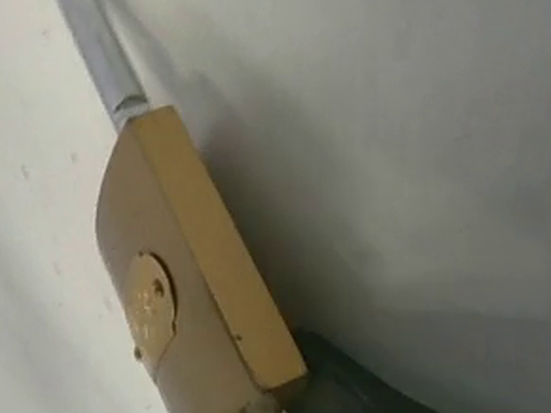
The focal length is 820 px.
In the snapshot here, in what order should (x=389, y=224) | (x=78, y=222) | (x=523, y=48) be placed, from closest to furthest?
(x=523, y=48) → (x=389, y=224) → (x=78, y=222)

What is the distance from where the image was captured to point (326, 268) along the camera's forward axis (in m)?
0.13

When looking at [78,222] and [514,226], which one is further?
[78,222]

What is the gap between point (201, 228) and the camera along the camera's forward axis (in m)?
0.12

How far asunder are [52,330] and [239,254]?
0.632ft

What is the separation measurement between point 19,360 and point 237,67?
27.5cm

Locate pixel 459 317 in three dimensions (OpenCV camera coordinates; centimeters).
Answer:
(2.4, 1.5, 11.3)

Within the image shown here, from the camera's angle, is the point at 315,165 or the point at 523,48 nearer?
the point at 523,48

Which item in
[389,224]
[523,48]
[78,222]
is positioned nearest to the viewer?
[523,48]

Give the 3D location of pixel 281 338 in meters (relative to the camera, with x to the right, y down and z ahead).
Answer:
(0.000, 0.019, 0.121)

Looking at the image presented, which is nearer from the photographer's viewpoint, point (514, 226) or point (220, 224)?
point (514, 226)

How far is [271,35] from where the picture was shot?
0.395 ft

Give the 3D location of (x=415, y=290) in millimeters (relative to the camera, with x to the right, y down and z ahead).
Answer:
(19, 12, 118)

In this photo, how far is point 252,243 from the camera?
0.15 metres

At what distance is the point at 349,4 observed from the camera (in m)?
0.11

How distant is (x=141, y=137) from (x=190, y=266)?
22mm

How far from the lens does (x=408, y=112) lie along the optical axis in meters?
0.11

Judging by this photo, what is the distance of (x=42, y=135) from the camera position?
219 millimetres

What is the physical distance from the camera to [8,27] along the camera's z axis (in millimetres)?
208

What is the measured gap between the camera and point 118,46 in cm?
15.5
